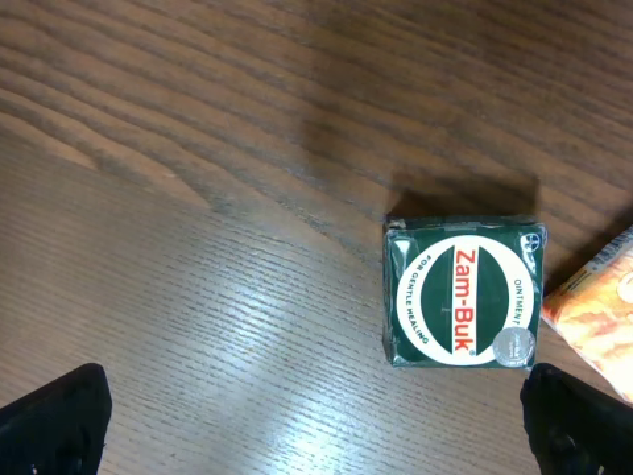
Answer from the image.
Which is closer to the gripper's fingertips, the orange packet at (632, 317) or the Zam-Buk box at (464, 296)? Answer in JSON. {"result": "Zam-Buk box"}
